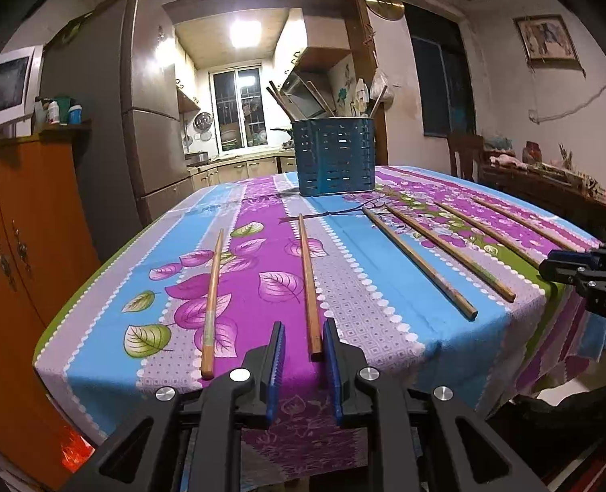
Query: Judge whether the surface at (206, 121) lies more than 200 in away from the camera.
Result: No.
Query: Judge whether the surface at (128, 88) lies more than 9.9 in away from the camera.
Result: Yes.
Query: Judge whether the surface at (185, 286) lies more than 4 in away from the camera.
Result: Yes.
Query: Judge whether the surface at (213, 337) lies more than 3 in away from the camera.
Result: Yes.
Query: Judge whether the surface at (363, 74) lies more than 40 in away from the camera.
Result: Yes.
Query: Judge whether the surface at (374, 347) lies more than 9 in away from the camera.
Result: No.
